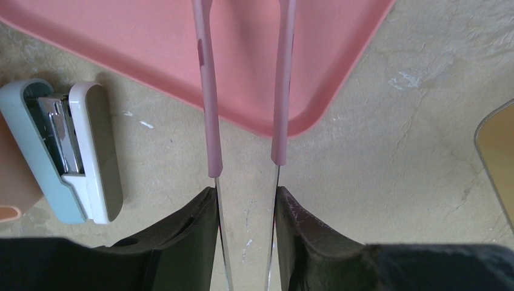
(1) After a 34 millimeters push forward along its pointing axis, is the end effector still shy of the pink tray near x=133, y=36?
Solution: Yes
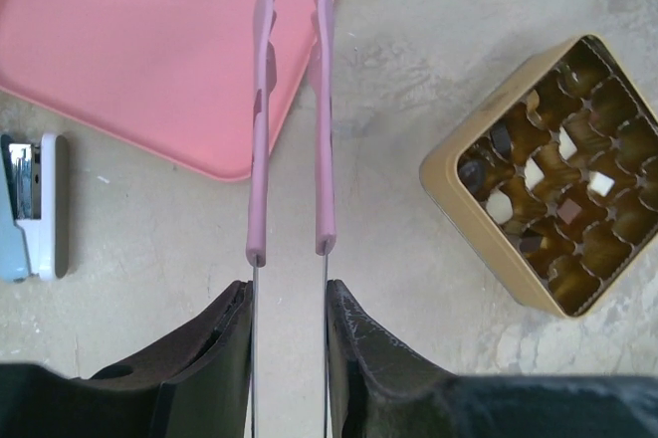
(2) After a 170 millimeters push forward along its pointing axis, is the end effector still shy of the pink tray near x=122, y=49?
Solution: Yes
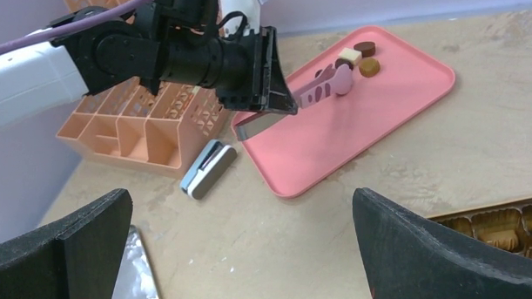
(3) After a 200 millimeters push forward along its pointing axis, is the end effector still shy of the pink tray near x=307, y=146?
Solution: Yes
